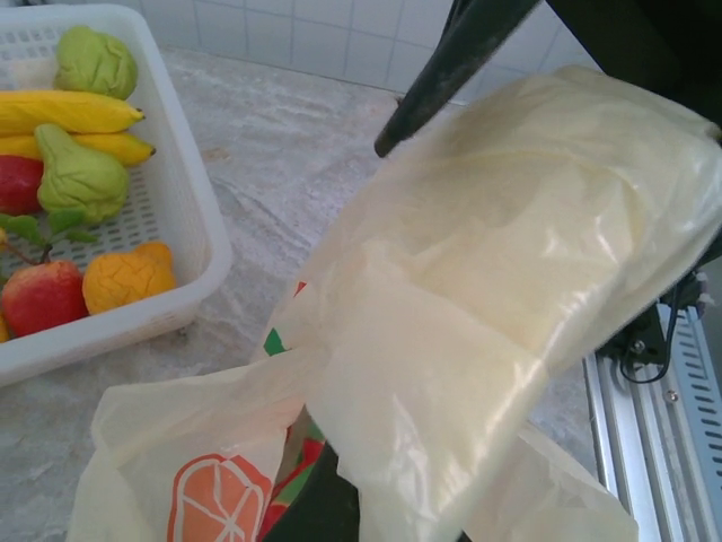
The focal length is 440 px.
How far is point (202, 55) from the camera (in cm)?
57.2
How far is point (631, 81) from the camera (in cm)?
12.1
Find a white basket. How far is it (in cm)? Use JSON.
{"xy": [172, 206], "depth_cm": 39.8}
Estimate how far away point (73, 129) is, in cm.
38.9
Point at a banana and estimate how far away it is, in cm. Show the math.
Pixel: (76, 112)
Edge pixels: (72, 92), (72, 132)
Apparent span = 132 - 92 = 40 px
Actual span ≈ 3.4 cm
Distance from the camera = focal length * actual span / apparent span = 440 * 3.4 / 40 = 37.4 cm
